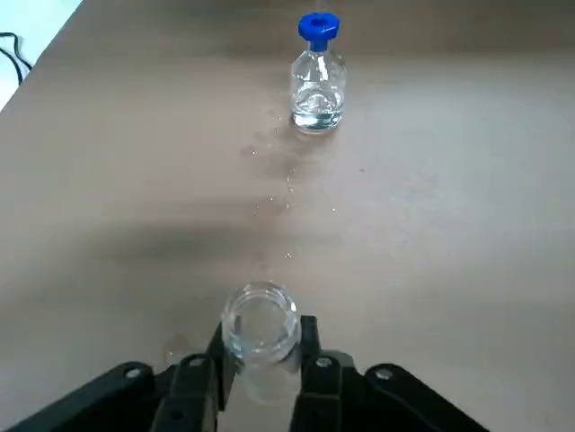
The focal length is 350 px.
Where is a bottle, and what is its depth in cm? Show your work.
Pixel: (316, 79)
Edge pixels: (290, 72), (345, 72)
Size in pixels = 345 − 290 = 55 px
True size ≈ 5.5 cm
Distance from the camera = focal length × true size ÷ size in pixels = 350 × 5.5 ÷ 55 = 35.0 cm
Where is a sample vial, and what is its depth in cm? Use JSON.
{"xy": [261, 335], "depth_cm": 13.4}
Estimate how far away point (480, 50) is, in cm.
45.6
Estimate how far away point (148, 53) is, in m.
0.495
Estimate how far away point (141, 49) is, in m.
0.503
